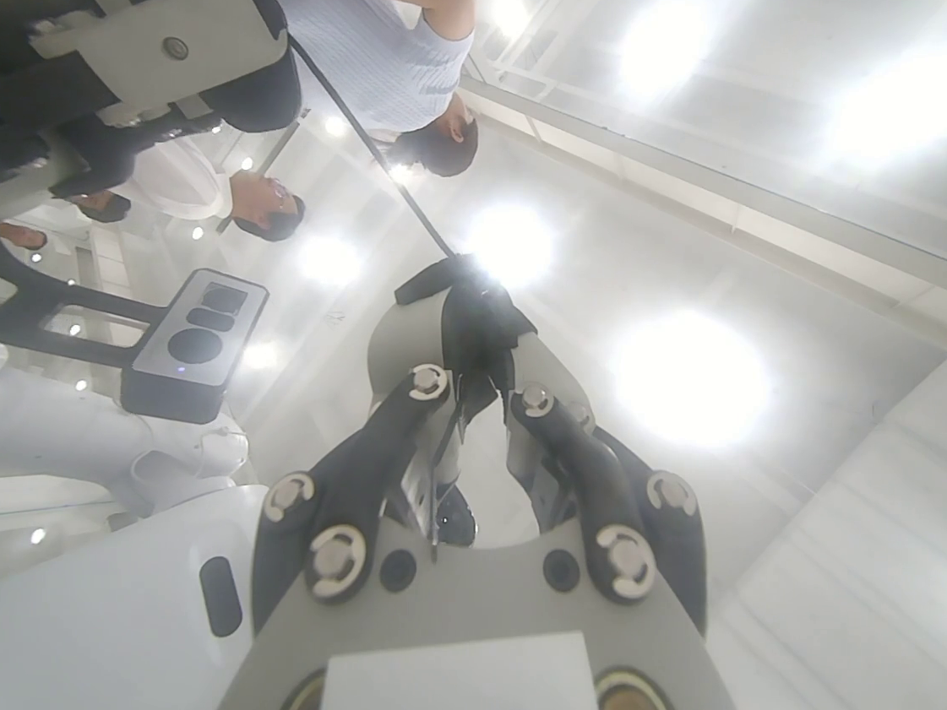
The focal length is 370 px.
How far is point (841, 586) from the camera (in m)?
3.649
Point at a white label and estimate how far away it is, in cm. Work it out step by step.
Pixel: (526, 693)
Edges: (324, 691), (594, 691)
Size in the image = 594 - 324 = 270 px
Real size ≈ 3.4 cm
Depth = focal length * real size / size in the image = 370 * 3.4 / 270 = 4.7 cm
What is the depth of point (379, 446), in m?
0.080
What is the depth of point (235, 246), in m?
5.762
